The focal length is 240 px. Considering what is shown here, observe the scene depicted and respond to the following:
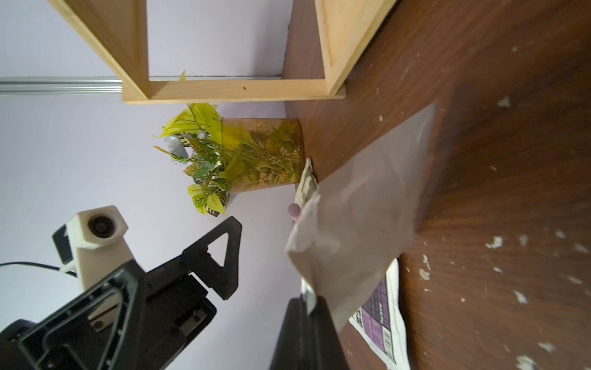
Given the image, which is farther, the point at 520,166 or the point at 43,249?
the point at 43,249

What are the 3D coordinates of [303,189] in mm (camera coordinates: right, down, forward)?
(18, 8, 481)

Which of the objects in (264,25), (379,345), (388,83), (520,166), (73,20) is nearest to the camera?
(520,166)

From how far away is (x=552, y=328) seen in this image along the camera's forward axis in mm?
103

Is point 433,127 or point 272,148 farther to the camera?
point 272,148

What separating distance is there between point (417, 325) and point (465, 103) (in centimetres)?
15.9

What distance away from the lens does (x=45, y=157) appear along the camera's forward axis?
0.62 meters

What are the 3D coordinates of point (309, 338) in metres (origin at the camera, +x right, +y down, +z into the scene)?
(0.004, 0.042, 0.071)

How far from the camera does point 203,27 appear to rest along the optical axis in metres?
0.57

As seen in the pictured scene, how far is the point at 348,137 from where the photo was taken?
284mm

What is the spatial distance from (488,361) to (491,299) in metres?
0.04

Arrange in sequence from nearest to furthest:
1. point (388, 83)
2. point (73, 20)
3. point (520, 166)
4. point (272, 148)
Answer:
point (520, 166) → point (73, 20) → point (388, 83) → point (272, 148)

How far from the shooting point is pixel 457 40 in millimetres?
130

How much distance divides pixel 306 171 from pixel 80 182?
618 millimetres

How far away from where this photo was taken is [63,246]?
0.674 feet

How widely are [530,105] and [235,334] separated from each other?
71.8cm

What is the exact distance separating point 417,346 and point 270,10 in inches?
25.43

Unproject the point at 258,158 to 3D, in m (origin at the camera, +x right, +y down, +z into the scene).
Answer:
(-0.078, -0.053, 0.505)

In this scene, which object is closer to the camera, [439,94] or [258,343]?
[439,94]

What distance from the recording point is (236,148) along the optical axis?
0.48 m

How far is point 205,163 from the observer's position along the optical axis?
48.6cm

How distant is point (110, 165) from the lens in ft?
2.10

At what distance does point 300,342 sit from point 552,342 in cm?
11.5
